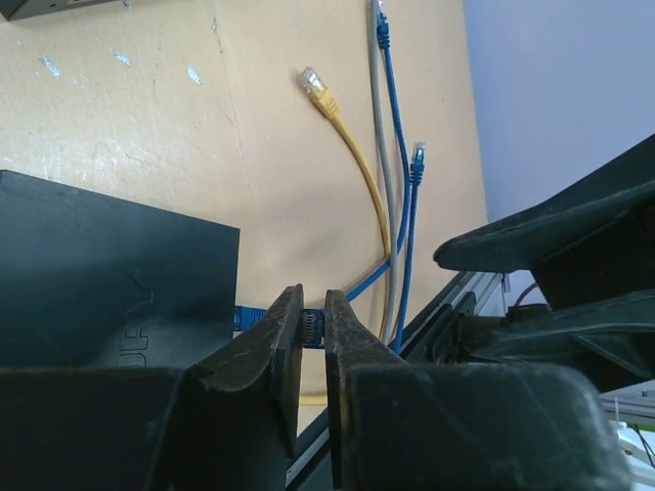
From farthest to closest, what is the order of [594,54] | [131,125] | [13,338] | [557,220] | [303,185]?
[594,54], [303,185], [131,125], [557,220], [13,338]

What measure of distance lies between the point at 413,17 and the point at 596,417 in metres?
0.54

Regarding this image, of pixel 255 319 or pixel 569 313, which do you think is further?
pixel 255 319

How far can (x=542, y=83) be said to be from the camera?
0.67 m

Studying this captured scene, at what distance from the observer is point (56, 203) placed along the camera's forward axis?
0.428 ft

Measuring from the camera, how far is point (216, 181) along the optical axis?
217 mm

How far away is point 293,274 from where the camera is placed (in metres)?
0.27

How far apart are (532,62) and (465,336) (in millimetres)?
482

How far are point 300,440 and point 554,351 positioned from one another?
0.570 feet

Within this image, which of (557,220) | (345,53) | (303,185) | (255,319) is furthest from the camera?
(345,53)

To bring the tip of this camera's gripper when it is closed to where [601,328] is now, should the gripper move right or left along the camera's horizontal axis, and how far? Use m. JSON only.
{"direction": "right", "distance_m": 0.101}

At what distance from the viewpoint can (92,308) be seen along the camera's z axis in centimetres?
13.8

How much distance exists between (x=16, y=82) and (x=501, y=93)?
28.71 inches

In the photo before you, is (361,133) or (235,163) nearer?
(235,163)

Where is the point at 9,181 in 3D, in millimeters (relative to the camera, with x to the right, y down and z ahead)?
(-97, -21, 120)

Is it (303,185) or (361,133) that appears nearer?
(303,185)

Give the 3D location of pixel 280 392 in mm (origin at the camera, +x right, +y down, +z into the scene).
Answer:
(-9, 26, 74)

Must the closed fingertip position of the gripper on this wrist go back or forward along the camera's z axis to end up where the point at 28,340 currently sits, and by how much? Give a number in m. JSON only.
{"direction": "back", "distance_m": 0.027}

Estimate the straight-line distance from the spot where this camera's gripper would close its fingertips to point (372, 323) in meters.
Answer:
0.21

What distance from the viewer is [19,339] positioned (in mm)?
121

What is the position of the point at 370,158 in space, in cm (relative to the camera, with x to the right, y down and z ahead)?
(3.7, -8.5, 36.7)

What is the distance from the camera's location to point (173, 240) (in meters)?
0.17

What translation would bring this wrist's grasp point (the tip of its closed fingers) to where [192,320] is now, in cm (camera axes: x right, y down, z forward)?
(-5.4, 1.4, 2.4)

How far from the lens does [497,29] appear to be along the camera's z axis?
678 mm

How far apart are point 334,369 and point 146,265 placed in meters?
0.11

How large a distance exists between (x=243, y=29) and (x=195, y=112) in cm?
7.1

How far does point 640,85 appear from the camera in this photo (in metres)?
0.60
